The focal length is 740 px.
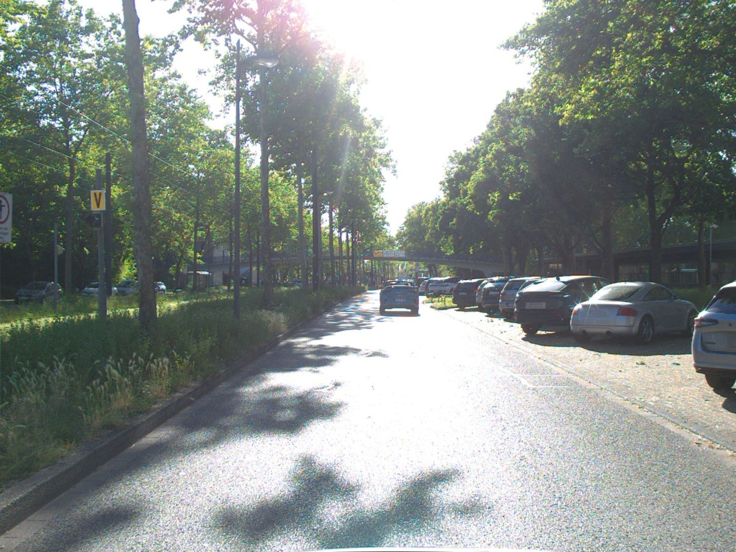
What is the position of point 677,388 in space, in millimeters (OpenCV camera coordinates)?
(4337, 1497, 10285)

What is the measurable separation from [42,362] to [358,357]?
7690mm

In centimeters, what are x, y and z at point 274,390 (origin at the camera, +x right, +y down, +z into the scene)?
(-131, 154, 1050)

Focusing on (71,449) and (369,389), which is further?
(369,389)

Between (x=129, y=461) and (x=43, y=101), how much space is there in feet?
107

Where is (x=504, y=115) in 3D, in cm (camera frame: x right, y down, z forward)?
(752, -839, 4057)

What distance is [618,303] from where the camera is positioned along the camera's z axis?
16570 millimetres

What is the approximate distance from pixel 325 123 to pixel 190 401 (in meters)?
26.0

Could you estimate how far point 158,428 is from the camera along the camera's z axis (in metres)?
7.61

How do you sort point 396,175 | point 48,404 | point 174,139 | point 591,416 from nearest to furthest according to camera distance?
point 48,404 → point 591,416 → point 174,139 → point 396,175

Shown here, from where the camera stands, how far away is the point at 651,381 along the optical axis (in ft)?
35.9

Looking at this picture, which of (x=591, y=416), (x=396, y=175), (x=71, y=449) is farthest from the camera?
(x=396, y=175)

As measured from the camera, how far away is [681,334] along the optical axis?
52.5 ft

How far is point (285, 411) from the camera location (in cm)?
890

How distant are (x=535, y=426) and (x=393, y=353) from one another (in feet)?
25.8

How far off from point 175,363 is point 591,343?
1028 centimetres

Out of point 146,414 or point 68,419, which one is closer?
point 68,419

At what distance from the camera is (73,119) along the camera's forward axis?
3285cm

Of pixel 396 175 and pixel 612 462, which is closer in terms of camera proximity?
pixel 612 462

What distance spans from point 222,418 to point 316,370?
433cm

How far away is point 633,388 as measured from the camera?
34.1 ft

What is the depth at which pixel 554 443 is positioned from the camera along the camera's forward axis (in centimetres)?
718

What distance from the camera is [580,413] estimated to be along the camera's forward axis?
8.67 metres
